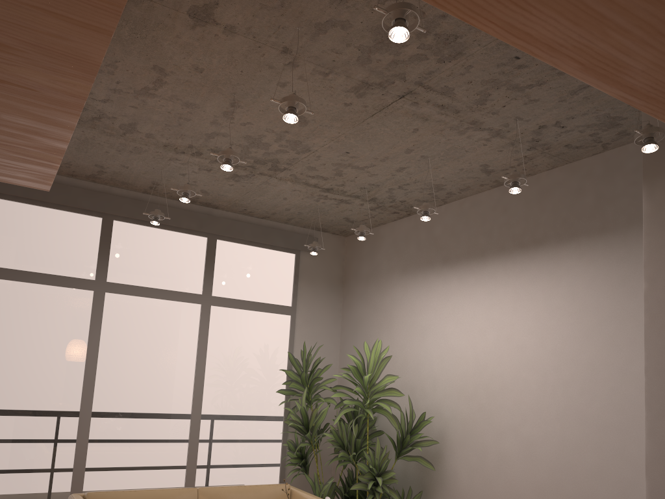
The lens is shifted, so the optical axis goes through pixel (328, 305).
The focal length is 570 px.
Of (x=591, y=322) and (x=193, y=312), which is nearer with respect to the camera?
(x=591, y=322)

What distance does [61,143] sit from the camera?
236cm

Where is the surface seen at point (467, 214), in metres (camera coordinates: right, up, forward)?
(1.22, 0.80, 5.05)

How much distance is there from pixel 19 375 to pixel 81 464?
939mm

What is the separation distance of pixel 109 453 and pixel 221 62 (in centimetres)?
368

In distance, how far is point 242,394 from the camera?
5.92 metres

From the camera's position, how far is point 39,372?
16.3 ft

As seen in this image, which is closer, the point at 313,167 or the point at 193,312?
the point at 313,167

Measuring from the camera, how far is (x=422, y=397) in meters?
5.26

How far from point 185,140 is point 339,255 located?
2811mm

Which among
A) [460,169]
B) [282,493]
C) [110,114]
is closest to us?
[110,114]

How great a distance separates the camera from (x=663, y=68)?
6.11ft

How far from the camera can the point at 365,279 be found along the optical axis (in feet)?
20.7

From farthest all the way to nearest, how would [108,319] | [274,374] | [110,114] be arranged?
[274,374], [108,319], [110,114]

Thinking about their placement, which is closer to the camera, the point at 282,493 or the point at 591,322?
the point at 591,322

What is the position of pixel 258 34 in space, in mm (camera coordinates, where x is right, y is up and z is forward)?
(-344, 1344, 2844)

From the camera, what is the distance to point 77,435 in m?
5.08

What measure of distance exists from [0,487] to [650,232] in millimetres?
5087

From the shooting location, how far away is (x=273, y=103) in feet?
11.7

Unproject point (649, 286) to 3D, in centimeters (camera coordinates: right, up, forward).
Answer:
(159, 9, 285)

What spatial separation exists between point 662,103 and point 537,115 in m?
1.48

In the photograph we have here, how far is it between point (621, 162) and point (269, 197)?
2993 millimetres

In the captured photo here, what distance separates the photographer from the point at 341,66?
3.09 m
